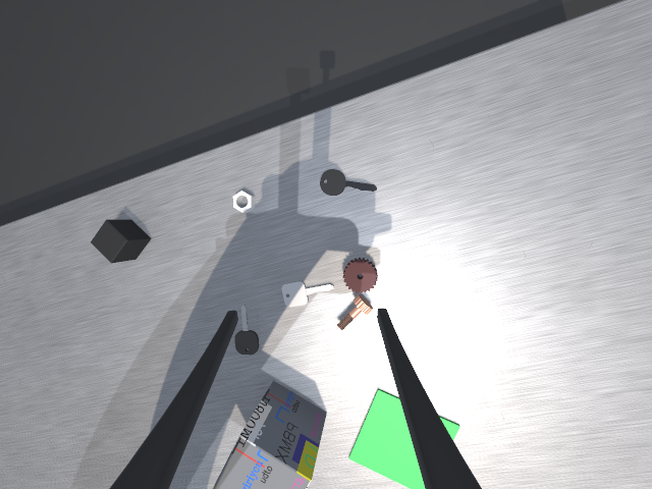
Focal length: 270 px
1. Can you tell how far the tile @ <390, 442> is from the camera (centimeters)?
27 centimeters
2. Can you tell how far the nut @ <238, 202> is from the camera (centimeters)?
28 centimeters
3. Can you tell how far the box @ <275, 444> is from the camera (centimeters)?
22 centimeters
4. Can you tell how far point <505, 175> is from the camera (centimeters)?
24 centimeters
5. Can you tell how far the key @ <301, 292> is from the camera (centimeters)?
28 centimeters
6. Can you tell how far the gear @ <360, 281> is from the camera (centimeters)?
25 centimeters
